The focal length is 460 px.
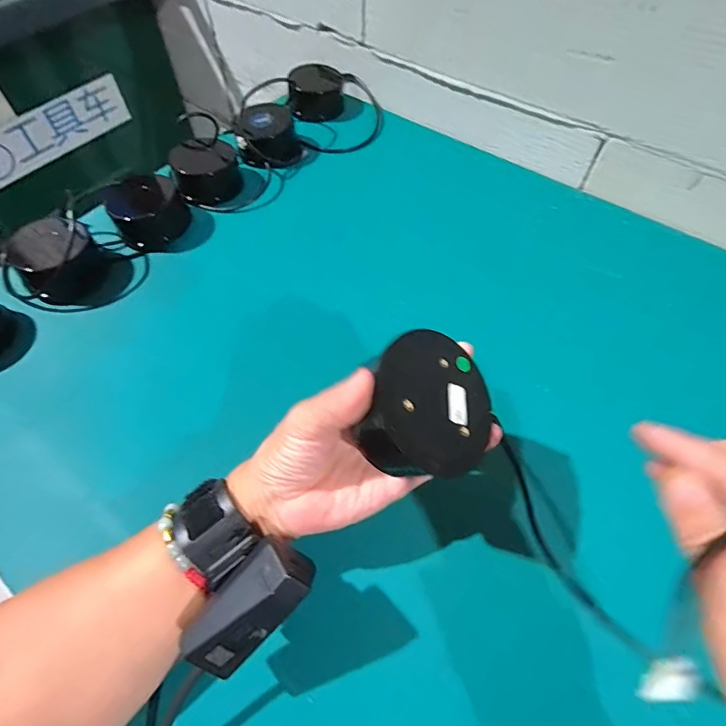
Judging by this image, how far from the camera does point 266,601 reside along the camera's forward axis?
0.222m

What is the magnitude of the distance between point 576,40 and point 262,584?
0.527 meters

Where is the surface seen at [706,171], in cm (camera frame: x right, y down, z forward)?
(32.0, -17.8, 42.9)

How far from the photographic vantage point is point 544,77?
0.470 m

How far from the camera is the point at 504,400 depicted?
38.3 centimetres

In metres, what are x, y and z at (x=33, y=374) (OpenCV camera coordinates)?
(-0.288, 0.010, 0.402)

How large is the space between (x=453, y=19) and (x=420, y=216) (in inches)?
7.86

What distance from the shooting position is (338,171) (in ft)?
1.743

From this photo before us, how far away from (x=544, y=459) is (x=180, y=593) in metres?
0.258

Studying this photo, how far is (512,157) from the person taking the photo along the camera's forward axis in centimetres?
53.0

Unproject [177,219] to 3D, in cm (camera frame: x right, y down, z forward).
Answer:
(-19.3, -14.9, 47.8)

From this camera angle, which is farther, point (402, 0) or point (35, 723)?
point (402, 0)

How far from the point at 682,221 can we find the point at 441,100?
0.964ft

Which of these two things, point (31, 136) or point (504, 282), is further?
point (31, 136)

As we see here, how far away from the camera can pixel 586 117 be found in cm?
46.5

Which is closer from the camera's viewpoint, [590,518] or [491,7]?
[590,518]

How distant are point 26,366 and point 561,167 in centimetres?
56.6

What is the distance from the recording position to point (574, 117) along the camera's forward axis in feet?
1.550

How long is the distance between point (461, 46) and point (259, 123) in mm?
233

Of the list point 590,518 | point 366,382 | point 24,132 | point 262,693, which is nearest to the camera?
point 366,382

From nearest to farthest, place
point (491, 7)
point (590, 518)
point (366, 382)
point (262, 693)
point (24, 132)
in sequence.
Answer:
point (366, 382)
point (262, 693)
point (590, 518)
point (491, 7)
point (24, 132)

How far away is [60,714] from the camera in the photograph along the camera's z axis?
0.737 feet

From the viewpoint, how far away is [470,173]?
531 millimetres
